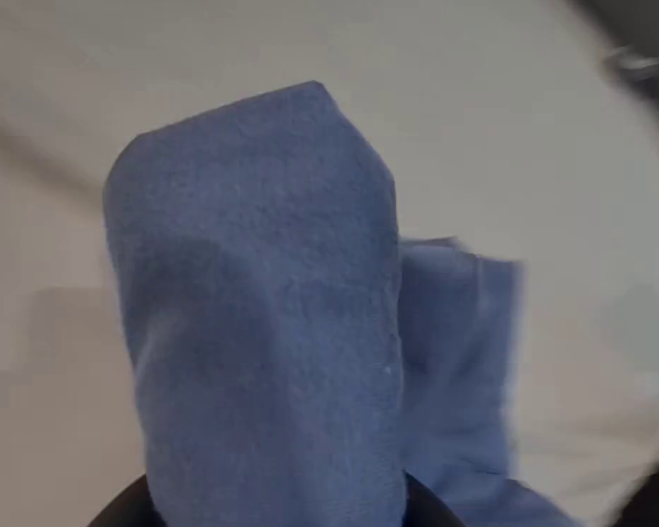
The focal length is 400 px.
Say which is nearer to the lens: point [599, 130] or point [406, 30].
point [406, 30]
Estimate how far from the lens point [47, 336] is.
131 mm
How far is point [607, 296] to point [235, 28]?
351 mm
